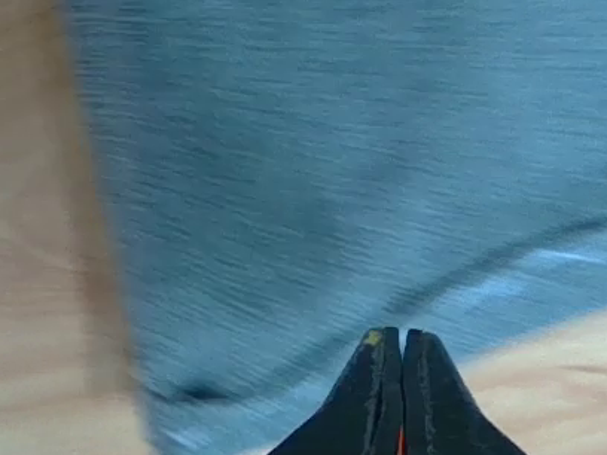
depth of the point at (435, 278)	205 millimeters
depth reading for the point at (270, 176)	173 millimeters
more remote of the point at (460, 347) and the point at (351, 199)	The point at (460, 347)
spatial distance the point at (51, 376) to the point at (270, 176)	58 millimeters
